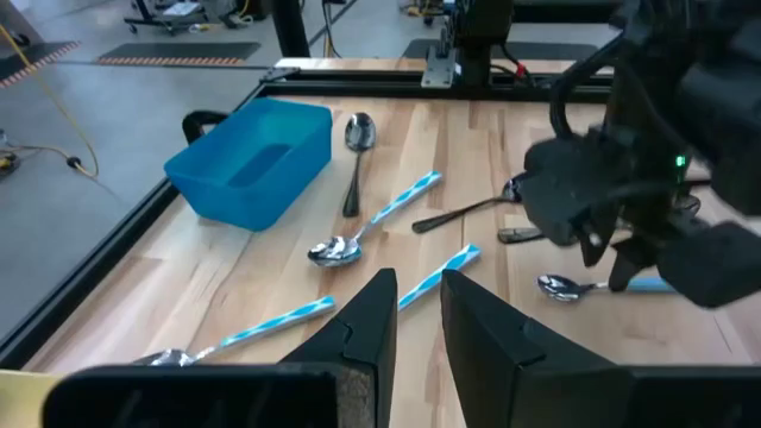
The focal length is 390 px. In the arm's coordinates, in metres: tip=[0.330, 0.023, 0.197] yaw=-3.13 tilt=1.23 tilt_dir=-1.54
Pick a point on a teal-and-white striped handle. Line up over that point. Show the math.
Teal-and-white striped handle: pixel (429, 180)
Spot straight below the gripper: below the picture
Offset right in the picture ≈ 0.037 m
Offset up in the picture ≈ 0.318 m
Picture right, in the arm's axes = (cos(yaw), sin(yaw)) = (cos(-3.13), sin(-3.13)) = (-1.000, -0.012)
Picture up, in the arm's axes = (-sin(yaw), cos(yaw)) = (0.012, -1.000)
Move = offset right * picture right + offset up * picture up = 0.037 * (-1.000, -0.012) + 0.318 * (0.012, -1.000) = (-0.033, -0.318) m
Goal = tip + move = (0.330, 0.023) + (-0.033, -0.318) = (0.297, -0.295) m
Distance to move = sqrt((-0.033)^2 + (-0.318)^2) = 0.320 m
Lined up before the move (within 0.02 m)? 0.320 >= 0.02, so no
